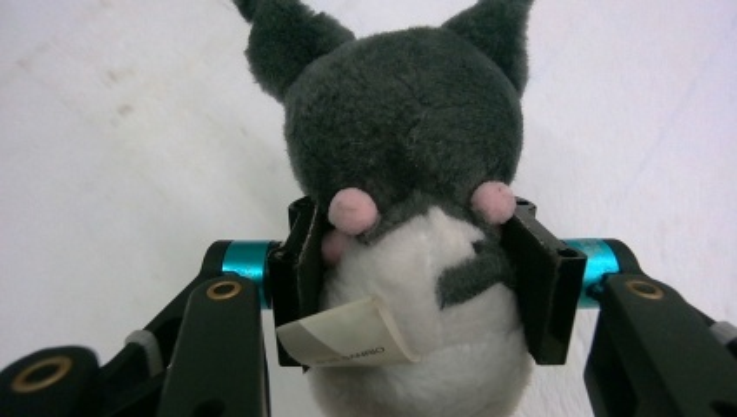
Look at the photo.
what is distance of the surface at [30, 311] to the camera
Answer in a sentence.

Along the camera's viewing axis, the surface at [30, 311] is 7.6 inches out.

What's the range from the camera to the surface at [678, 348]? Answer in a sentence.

The surface at [678, 348] sits 2.1 inches from the camera.

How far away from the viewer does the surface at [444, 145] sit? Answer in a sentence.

In camera coordinates, the surface at [444, 145] has a depth of 2.9 inches.

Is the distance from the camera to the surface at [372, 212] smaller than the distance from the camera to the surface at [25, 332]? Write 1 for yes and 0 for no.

1

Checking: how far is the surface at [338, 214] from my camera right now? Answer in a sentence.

The camera depth at the surface at [338, 214] is 3.0 inches.

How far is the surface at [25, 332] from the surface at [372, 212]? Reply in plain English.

Straight-line distance, the surface at [25, 332] to the surface at [372, 212]: 8.5 inches.

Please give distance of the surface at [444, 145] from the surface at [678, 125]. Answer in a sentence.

The surface at [678, 125] lies at a distance from the surface at [444, 145] of about 7.9 inches.

